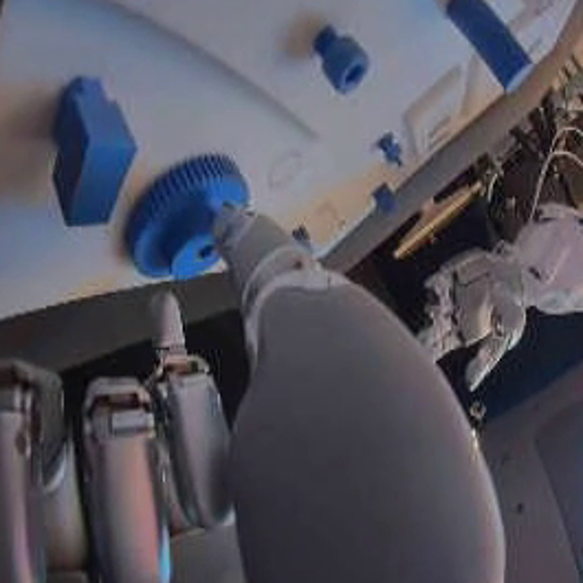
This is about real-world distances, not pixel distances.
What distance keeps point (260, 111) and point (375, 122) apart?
103 mm

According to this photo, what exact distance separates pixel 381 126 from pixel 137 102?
171mm

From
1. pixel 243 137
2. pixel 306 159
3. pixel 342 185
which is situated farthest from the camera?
pixel 342 185

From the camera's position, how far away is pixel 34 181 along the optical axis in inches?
2.64

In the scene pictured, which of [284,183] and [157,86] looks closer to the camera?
[157,86]

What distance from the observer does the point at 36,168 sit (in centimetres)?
6.5

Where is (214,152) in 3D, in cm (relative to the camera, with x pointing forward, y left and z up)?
(11.9, 3.1, 4.8)

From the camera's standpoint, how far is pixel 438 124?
237 mm

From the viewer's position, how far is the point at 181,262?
4.98 inches

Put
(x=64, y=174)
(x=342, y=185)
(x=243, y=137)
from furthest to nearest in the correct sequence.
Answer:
(x=342, y=185) > (x=243, y=137) > (x=64, y=174)

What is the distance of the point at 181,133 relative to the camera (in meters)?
0.10

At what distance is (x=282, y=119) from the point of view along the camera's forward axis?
0.13 meters

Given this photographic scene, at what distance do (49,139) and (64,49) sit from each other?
0.074ft

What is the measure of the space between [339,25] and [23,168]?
11.0cm

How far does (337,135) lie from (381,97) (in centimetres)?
3.2

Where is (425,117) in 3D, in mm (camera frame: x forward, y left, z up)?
(208, -104, 109)

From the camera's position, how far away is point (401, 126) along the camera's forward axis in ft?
0.71

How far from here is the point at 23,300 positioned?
0.10 metres

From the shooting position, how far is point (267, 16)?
74 mm

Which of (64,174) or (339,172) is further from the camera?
(339,172)

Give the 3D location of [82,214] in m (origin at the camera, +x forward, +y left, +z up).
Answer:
(0.061, 0.050, 0.017)

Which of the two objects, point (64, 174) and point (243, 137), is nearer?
point (64, 174)

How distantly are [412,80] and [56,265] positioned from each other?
207 mm
